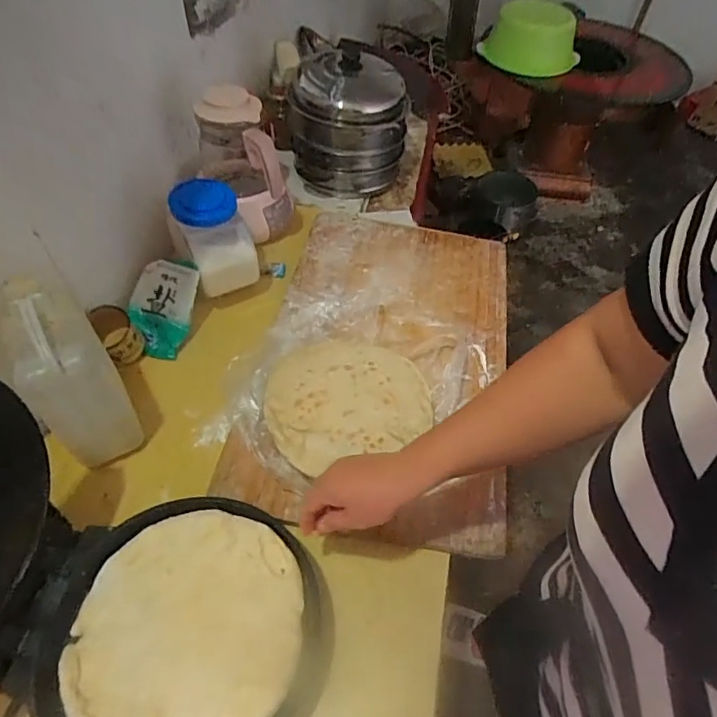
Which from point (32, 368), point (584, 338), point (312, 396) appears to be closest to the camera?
point (584, 338)

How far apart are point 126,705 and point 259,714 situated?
13.1cm

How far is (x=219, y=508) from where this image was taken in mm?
617

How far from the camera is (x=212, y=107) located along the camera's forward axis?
846 millimetres

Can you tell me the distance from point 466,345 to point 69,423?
612 mm

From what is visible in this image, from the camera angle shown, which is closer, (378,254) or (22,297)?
(22,297)

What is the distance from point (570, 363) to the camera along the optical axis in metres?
0.434

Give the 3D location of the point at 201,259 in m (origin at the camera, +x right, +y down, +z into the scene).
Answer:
(-0.261, -0.165, 0.857)

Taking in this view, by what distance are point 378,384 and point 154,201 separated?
0.737 m

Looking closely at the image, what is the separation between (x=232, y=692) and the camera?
50.3cm

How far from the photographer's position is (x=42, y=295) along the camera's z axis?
601 mm

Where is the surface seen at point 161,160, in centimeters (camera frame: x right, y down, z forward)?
(-39.4, -40.0, 104.1)

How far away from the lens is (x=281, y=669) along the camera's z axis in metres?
0.516

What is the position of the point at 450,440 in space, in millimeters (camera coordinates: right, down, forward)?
(92, 82, 485)

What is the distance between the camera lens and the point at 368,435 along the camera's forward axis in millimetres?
669

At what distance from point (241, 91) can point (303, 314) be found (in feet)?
1.282

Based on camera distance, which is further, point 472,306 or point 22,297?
point 472,306

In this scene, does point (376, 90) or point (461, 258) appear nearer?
point (461, 258)

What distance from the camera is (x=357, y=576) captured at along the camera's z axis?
650 millimetres

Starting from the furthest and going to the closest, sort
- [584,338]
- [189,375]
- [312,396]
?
1. [189,375]
2. [312,396]
3. [584,338]

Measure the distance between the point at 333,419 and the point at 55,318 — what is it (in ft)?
1.156

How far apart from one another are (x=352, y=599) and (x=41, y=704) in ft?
1.098

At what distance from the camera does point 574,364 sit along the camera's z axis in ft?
1.421
